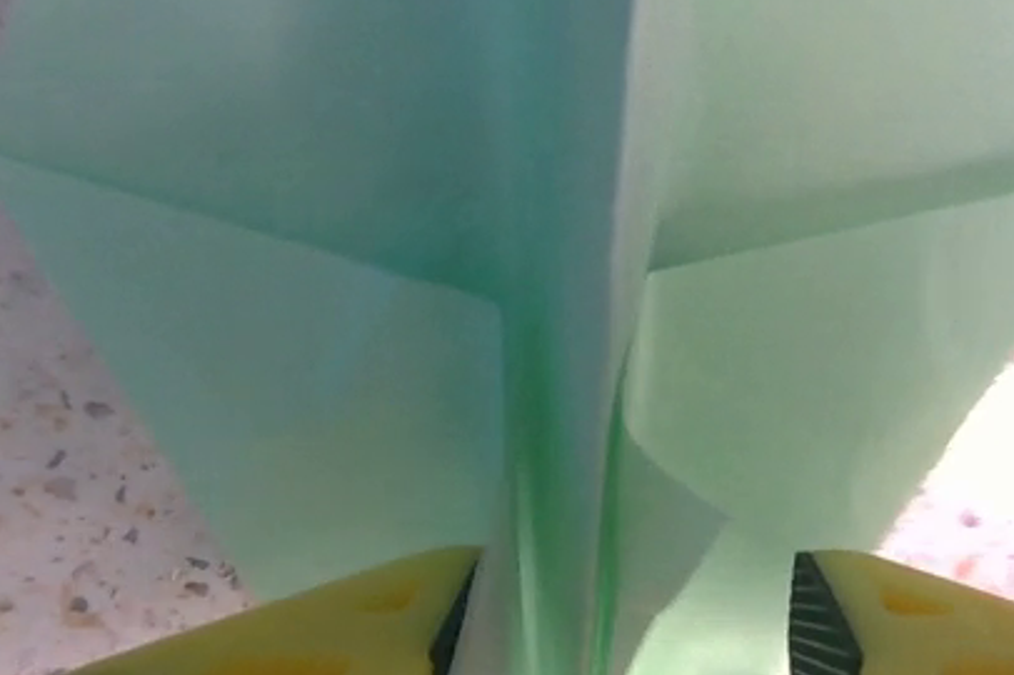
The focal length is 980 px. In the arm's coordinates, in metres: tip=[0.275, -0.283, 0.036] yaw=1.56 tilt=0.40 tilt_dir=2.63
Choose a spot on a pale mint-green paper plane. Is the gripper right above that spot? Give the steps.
Pale mint-green paper plane: pixel (588, 16)
Where the gripper would land: (608, 497)
Offset right in the picture ≈ -0.002 m
Offset up in the picture ≈ 0.057 m
Picture right, in the arm's axes = (cos(yaw), sin(yaw)) = (cos(1.56), sin(1.56)) = (0.011, 1.000)
Picture up, in the arm's axes = (-sin(yaw), cos(yaw)) = (-1.000, 0.011)
Move = offset right * picture right + offset up * picture up = -0.002 * (0.011, 1.000) + 0.057 * (-1.000, 0.011) = (-0.057, -0.001) m
Target = tip + move = (0.275, -0.283) + (-0.057, -0.001) = (0.218, -0.284) m
Length of the move = sqrt((-0.057)^2 + (-0.001)^2) = 0.057 m
Lined up (within 0.02 m)? 0.057 >= 0.02, so no
